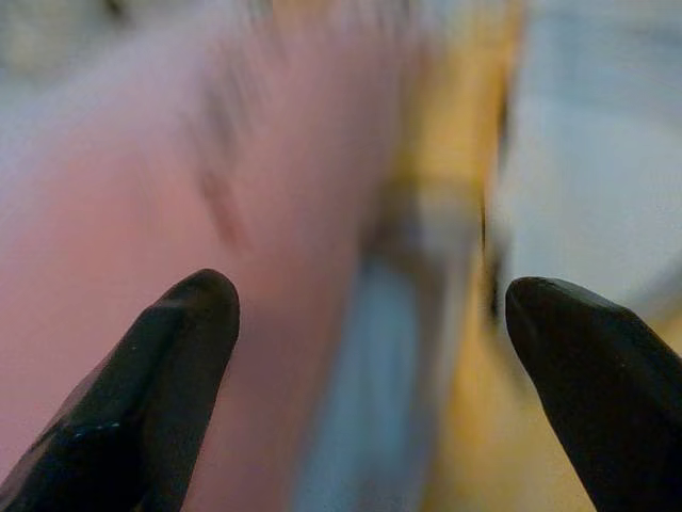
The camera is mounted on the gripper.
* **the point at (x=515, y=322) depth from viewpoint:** 101 millimeters
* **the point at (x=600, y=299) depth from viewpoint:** 81 millimeters
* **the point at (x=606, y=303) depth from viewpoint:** 79 millimeters
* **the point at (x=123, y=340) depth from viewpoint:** 70 millimeters
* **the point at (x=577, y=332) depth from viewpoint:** 77 millimeters
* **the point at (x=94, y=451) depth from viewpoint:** 56 millimeters
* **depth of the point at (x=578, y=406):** 77 millimeters
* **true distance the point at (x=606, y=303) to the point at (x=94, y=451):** 85 millimeters
